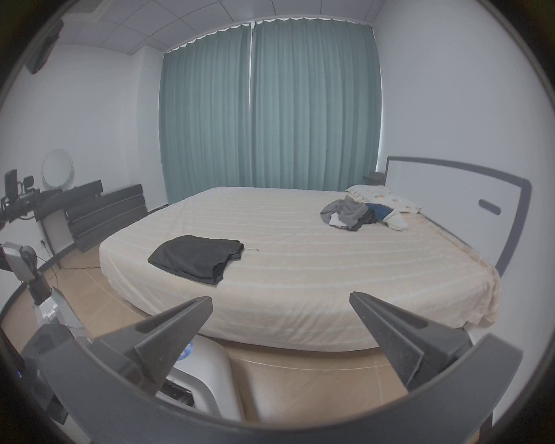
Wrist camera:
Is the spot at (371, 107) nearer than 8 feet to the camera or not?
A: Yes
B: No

A: Yes

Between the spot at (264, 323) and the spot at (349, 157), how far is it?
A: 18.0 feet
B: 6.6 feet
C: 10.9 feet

B: 6.6 feet

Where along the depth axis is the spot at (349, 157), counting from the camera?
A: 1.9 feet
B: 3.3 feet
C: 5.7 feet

C: 5.7 feet

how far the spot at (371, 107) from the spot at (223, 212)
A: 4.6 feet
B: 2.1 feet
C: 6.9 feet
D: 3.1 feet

C: 6.9 feet

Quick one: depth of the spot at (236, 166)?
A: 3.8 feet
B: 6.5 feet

B: 6.5 feet

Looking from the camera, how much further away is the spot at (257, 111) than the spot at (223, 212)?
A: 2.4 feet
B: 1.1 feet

A: 2.4 feet

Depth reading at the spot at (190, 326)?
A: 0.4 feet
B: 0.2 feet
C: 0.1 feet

B: 0.2 feet

